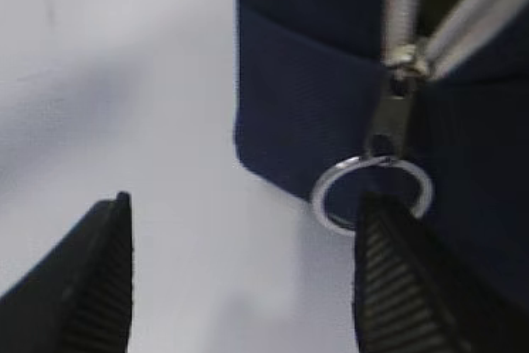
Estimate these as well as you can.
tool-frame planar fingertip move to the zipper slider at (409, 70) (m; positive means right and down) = (+0.038, -0.015)
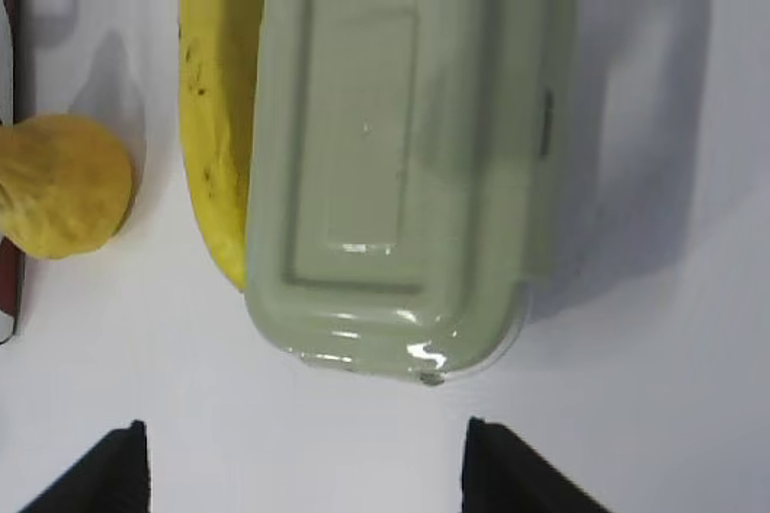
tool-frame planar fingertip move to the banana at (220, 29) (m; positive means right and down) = (-0.029, -0.061)
